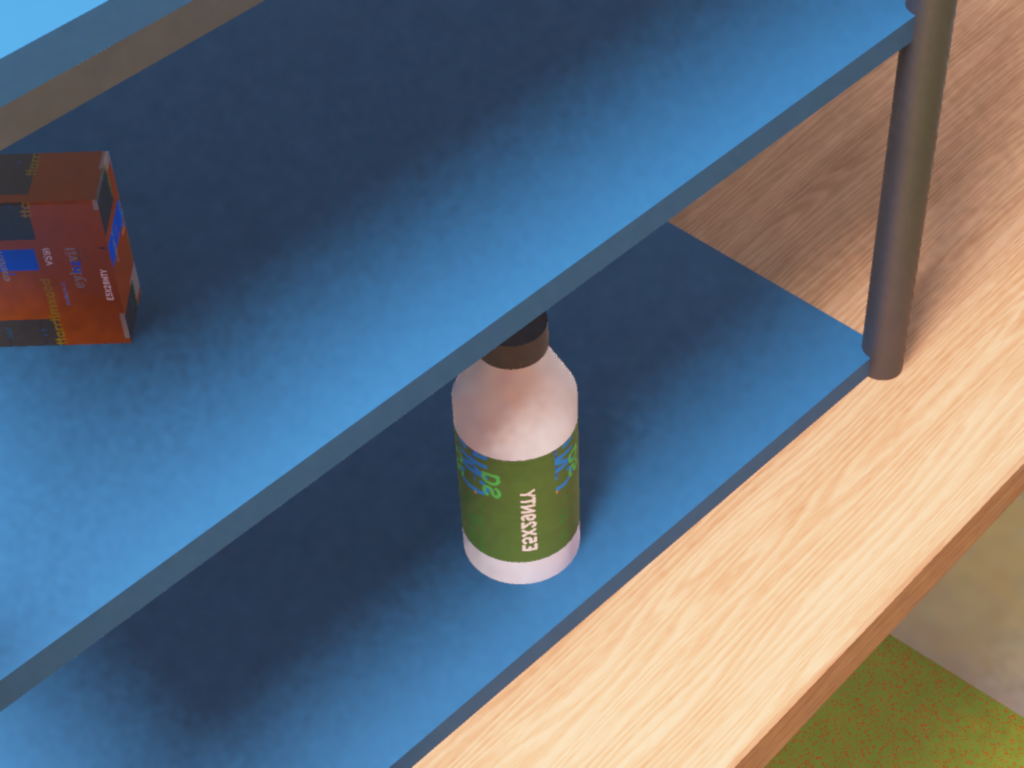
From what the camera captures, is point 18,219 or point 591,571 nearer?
point 18,219

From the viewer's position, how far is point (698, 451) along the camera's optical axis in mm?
925

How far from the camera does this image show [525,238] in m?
0.731

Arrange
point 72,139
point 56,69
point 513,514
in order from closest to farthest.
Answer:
point 56,69
point 72,139
point 513,514

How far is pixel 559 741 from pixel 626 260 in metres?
0.290

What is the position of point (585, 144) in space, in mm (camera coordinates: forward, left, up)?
(769, -29, 94)

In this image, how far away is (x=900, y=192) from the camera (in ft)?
2.909

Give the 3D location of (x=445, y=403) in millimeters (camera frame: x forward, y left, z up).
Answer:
(953, 32, -9)

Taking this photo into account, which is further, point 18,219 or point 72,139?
point 72,139

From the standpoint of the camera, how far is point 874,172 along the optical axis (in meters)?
1.084

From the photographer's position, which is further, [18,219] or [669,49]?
[669,49]

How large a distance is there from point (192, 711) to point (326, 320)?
21.6 centimetres

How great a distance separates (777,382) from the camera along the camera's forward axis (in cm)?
95.5

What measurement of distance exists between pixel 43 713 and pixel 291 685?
10.5 centimetres

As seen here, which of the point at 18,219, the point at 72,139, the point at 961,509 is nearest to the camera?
the point at 18,219

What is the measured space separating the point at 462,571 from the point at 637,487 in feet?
0.306

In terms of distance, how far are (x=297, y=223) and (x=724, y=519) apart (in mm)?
276

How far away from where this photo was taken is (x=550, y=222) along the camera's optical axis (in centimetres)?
73.7

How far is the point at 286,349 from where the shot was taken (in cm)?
69.4

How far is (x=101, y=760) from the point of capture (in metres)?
0.816

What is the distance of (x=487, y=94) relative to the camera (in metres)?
0.794

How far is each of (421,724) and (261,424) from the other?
20.6 cm

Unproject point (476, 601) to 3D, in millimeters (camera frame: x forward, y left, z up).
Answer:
(867, 16, -96)
